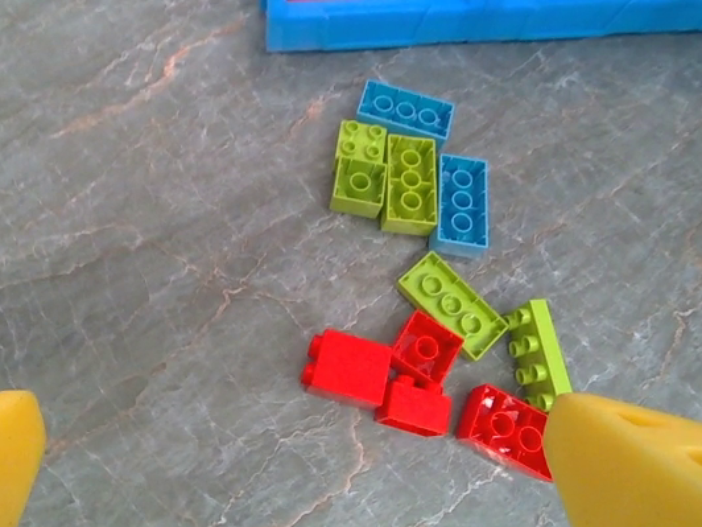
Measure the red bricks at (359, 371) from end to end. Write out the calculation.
Actual size ≈ 4.1 cm
Endpoints: (311, 357), (387, 379)
Apparent size = √((387 - 311)² + (379 - 357)²) = 79 px
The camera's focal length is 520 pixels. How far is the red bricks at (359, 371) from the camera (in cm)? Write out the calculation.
Depth = focal length · actual size / apparent size = 520 · 4.1 / 79 = 27.0 cm
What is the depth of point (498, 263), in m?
0.339
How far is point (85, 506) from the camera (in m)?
0.267
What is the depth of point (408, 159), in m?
0.350
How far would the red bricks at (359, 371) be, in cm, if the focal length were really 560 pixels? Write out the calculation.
Depth = focal length · actual size / apparent size = 560 · 4.1 / 79 = 29.1 cm
